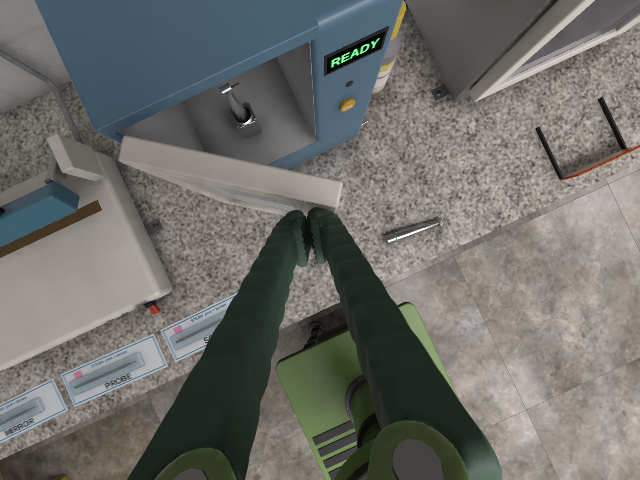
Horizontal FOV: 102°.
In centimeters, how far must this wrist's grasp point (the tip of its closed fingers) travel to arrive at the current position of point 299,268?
27.6

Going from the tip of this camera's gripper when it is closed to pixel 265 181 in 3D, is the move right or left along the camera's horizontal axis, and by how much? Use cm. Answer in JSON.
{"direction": "left", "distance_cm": 3.4}

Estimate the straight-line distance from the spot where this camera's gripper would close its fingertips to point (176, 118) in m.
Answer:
0.294

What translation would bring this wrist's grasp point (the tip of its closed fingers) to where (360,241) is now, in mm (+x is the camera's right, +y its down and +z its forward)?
(88, 10, 267)

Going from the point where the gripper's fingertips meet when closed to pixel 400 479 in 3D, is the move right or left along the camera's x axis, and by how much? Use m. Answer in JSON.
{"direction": "right", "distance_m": 0.025}

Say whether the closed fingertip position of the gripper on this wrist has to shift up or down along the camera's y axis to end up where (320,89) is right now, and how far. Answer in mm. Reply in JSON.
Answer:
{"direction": "up", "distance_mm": 160}

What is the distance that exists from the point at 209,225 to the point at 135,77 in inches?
12.74

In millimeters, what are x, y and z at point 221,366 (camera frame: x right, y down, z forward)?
(-32, 41, 83)

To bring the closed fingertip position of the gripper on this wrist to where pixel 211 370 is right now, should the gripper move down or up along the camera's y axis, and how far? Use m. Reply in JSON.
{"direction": "down", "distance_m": 0.049}

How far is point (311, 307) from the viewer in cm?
50.0

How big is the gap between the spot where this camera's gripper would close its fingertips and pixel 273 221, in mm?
282

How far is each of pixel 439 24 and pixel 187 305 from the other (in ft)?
2.246

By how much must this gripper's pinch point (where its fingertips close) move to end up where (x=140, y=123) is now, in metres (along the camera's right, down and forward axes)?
(-0.171, -0.110, 0.027)

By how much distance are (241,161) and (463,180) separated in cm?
45.2

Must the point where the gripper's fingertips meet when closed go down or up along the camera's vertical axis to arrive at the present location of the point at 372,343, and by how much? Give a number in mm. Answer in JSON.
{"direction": "down", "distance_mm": 41}

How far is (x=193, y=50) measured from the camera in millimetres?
203

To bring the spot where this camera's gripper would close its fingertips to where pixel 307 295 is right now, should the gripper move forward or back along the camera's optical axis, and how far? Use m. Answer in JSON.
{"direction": "forward", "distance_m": 0.267}

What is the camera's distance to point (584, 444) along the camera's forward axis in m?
1.362

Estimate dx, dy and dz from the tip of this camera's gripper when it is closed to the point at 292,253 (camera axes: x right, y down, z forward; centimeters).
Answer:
(-1.1, 1.7, -4.3)

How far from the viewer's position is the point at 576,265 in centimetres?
136.7
